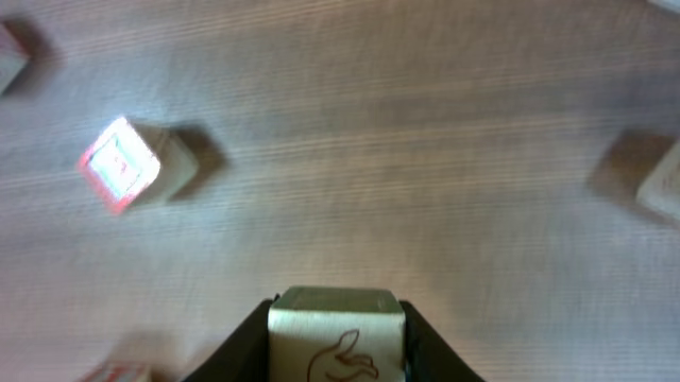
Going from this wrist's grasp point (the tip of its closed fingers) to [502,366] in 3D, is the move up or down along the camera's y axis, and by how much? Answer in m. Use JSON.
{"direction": "down", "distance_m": 0.048}

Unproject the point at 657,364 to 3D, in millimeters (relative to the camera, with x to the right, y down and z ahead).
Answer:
(141, 77, 151)

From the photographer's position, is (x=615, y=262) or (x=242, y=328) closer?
(x=242, y=328)

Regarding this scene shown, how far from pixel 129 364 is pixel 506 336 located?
197 mm

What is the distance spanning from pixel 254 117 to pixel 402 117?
7.0 cm

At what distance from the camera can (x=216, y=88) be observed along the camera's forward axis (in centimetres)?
16.8

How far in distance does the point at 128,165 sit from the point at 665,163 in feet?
0.733

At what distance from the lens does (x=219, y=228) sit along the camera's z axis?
173mm

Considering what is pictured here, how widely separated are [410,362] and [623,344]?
0.141m

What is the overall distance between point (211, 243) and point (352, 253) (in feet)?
0.234

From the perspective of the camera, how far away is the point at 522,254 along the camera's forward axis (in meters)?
0.155

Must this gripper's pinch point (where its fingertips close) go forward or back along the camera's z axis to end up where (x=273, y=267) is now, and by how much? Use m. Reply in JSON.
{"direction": "forward", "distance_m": 0.077}

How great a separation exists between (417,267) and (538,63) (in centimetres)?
10.5

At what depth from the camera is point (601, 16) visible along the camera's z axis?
143mm

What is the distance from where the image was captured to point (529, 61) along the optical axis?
0.148m

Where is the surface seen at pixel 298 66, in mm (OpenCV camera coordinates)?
(-18, -58, 161)

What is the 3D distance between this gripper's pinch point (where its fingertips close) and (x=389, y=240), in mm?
73

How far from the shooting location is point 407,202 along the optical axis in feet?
0.524

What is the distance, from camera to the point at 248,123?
0.548 feet

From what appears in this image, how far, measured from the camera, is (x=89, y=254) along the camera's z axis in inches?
7.28

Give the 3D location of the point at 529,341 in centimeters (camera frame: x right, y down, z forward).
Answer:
(8.9, 7.0, 15.8)

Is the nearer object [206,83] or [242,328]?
[242,328]

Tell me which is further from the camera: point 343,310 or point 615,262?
point 615,262

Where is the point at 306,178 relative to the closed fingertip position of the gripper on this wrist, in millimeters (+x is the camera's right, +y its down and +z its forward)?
(-14, -40, 70)

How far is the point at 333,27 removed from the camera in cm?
15.8
